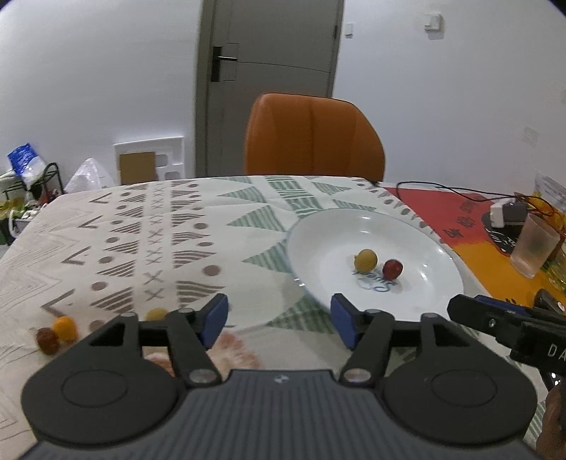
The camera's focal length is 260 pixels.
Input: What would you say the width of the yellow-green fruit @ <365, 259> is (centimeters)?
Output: About 2.9cm
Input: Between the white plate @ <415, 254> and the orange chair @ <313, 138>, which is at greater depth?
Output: The orange chair
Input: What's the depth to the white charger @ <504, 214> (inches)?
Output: About 17.6in
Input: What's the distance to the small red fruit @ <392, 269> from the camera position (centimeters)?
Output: About 27.4cm
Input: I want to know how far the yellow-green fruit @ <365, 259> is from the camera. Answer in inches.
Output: About 11.1in
